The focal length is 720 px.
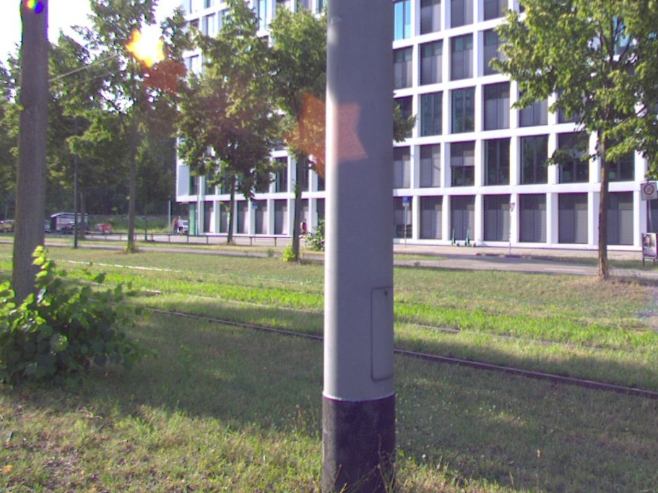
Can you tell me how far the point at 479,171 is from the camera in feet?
146

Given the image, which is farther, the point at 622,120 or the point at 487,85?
the point at 487,85

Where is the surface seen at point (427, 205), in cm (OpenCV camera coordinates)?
(673, -270, 4806)

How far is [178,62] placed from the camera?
30295mm

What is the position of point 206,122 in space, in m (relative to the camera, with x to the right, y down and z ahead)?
(-7.02, -7.08, 42.75)

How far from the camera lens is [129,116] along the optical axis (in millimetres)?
29728

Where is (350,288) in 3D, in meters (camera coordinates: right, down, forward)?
(0.50, 0.85, 15.33)

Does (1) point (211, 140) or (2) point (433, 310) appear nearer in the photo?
(2) point (433, 310)

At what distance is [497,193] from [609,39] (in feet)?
94.7

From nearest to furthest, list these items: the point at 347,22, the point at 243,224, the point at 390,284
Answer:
the point at 347,22 → the point at 390,284 → the point at 243,224

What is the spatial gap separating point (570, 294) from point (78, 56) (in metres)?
22.3

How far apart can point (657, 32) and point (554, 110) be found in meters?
3.56

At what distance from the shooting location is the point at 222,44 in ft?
69.5

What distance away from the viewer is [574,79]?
12.8 m

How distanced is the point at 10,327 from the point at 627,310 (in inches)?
344

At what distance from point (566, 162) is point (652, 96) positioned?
3.09 meters

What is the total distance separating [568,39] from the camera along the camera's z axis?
1280cm

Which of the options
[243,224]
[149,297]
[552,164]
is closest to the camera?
[149,297]

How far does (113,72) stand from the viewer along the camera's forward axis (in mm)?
26801

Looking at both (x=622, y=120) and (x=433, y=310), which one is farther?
(x=622, y=120)

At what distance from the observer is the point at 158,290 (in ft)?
50.1

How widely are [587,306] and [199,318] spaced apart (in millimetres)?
6097

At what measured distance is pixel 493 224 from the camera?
145 feet
